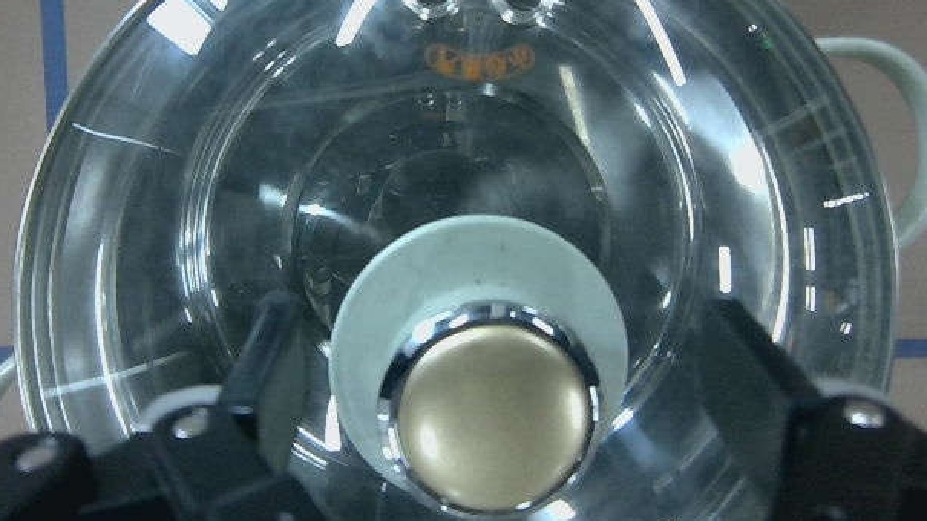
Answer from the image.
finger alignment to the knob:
left by 0.1 cm and down by 0.4 cm
